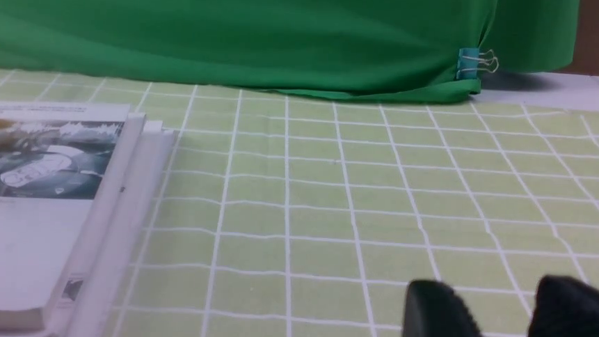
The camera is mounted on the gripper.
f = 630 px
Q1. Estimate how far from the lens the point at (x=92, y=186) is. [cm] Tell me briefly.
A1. Around 39.4 cm.

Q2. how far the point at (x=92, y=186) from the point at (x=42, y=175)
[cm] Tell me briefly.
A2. Estimated: 3.7 cm.

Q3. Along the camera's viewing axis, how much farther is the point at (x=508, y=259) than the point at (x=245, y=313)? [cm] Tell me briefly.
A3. Roughly 6.1 cm.

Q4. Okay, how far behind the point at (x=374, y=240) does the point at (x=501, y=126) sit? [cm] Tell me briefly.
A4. The gap is 16.2 cm.

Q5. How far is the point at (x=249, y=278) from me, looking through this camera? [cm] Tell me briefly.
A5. Close to 38.3 cm.

